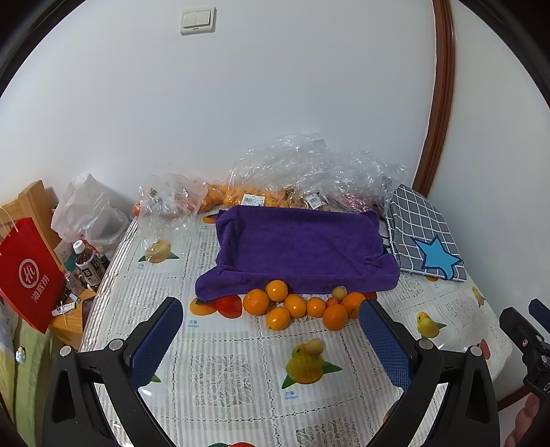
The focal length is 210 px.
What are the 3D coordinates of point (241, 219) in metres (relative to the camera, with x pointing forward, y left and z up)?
(0.468, 0.068, 0.043)

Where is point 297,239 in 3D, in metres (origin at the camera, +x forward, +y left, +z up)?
(0.453, -0.054, -0.002)

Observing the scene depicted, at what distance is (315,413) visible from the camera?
192 millimetres

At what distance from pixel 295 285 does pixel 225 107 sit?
472mm

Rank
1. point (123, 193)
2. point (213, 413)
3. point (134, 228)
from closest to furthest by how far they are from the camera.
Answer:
point (213, 413), point (134, 228), point (123, 193)

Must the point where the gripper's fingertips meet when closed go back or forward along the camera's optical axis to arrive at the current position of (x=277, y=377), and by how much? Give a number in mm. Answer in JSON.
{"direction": "forward", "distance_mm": 101}

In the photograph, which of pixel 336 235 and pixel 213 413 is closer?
pixel 213 413

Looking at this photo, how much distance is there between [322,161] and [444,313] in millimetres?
484

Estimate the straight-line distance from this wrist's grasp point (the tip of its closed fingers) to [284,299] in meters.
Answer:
0.196

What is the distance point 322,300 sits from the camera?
1.108 feet

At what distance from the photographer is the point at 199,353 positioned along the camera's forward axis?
0.248 m

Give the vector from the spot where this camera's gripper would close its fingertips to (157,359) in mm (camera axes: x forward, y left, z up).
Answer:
(-58, 50, -18)

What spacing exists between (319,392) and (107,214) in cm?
62.8

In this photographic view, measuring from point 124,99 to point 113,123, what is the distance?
8.0cm

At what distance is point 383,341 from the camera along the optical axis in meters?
0.079

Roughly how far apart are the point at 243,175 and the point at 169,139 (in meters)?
0.241

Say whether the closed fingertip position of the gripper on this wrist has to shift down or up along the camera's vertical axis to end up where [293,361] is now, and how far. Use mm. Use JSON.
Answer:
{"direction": "down", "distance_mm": 131}

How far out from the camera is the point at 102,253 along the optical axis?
1.468ft

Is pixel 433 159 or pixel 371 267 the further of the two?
pixel 433 159

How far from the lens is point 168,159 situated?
20.79 inches

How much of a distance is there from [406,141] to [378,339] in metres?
0.764

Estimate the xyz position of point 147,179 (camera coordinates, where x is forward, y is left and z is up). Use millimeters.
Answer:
(445, 307, 146)

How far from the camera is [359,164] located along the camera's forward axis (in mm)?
439

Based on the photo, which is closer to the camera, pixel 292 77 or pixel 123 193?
pixel 292 77

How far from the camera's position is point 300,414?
19.2 centimetres

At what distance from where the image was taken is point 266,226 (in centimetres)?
47.8

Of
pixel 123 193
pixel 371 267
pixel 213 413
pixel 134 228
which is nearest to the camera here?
pixel 213 413
